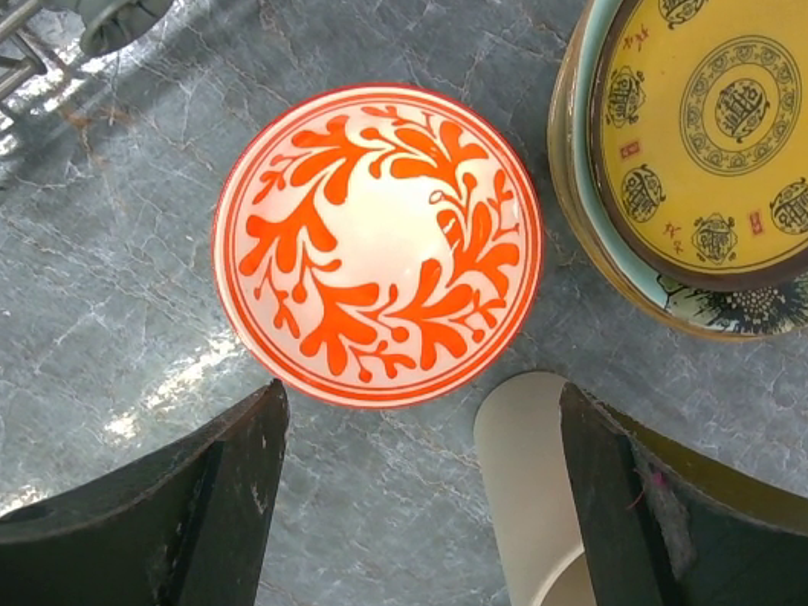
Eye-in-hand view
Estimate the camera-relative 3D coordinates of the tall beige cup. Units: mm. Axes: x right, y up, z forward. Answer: (37, -46, 256)
